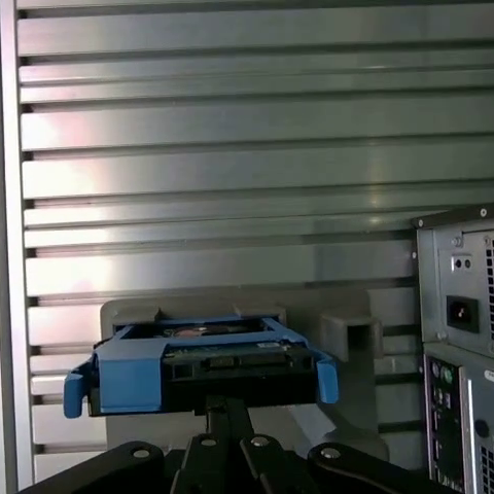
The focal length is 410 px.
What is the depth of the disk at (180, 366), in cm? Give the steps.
True size ≈ 11.5 cm
Edge pixels: (69, 372), (334, 360)
Apparent size = √((334 − 69)² + (372 − 360)²) = 265 px
Distance from the camera = focal length × true size / apparent size = 410 × 11.5 / 265 = 17.8 cm
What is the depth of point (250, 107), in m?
0.337
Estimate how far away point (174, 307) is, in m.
0.328
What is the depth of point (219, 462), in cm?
9.5
